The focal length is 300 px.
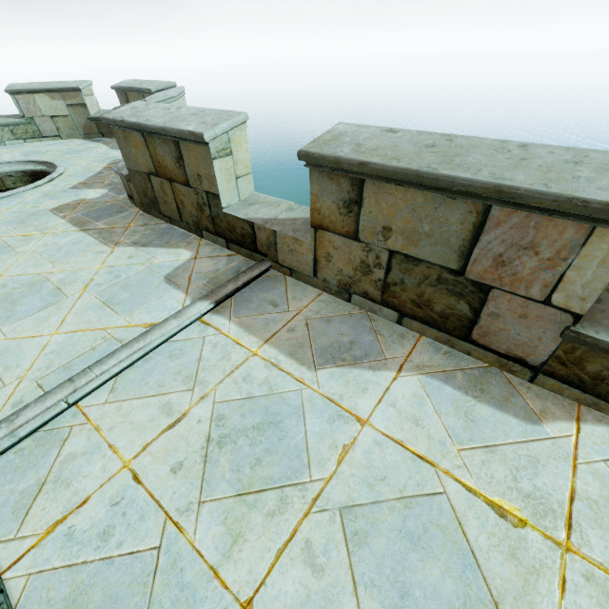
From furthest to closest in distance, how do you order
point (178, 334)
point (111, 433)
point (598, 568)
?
point (178, 334) → point (111, 433) → point (598, 568)

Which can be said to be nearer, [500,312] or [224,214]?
[500,312]

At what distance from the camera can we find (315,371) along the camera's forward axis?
2.62 m

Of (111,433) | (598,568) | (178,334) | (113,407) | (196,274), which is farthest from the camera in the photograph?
(196,274)

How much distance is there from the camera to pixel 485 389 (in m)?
2.43

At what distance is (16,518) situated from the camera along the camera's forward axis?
6.06 ft

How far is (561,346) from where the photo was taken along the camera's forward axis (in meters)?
2.17

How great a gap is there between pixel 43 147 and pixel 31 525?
1183cm

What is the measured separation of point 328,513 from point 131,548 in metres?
1.13

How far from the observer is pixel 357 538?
1.72 metres

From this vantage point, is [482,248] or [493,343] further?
[493,343]

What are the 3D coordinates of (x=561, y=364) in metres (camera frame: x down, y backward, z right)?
(0.44, -2.24, 1.89)

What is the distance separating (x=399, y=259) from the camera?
2623 mm

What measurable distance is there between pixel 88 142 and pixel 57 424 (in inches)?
432

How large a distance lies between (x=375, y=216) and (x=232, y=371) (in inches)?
70.7

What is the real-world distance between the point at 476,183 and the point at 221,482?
8.21 ft

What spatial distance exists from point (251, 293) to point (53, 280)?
2558 mm

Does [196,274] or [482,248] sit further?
[196,274]

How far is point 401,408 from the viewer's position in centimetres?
233

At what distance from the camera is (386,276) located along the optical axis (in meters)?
2.80

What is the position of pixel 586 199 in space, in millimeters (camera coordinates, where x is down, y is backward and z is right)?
(-566, -1639, 1518)

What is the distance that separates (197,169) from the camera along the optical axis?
374 centimetres

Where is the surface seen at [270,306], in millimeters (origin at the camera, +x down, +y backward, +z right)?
(26, -3291, -365)
